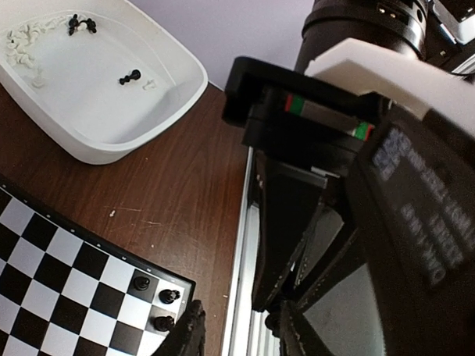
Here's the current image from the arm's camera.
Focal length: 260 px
> Along the approach direction, how far must the gripper still advance to reach the board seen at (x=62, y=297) (cm)? Just the number.
6.8
> Along the gripper's pointing direction, how far is the fingertip plane from the black pawn seen at (x=163, y=324) (cm)? Just the number.
9.2
> How far sideways must you move the gripper to be aligned with the board (cm)? Just the number. Positive means right.
-17.7
> Which way and how far, horizontally and vertically, to line the fingers up with the black pawn seen at (x=163, y=324) (cm)? Just the number. Positive means right and up.
(-8.5, -15.7)
> How far above or below the gripper's pointing line is the board in the wrist camera image (cm)? Just the number. Use signs: + is up.
-10.3
